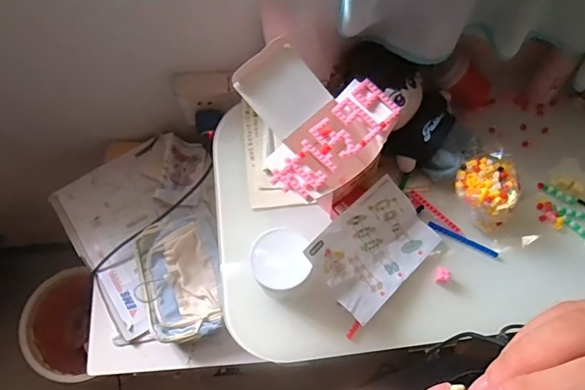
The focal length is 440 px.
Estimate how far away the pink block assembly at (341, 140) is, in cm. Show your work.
Edge pixels: (283, 189), (390, 99)
Real span ≈ 17.1 cm
Span in the image = √((390 − 283)² + (189 − 99)²) = 140 px
Depth = focal length × real span / span in the image = 440 × 17.1 / 140 = 53.7 cm
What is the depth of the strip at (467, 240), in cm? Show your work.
Edge pixels: (427, 223), (498, 256)
Real span ≈ 10.9 cm
Span in the image = √((498 − 427)² + (256 − 223)²) = 78 px
Depth = focal length × real span / span in the image = 440 × 10.9 / 78 = 61.5 cm
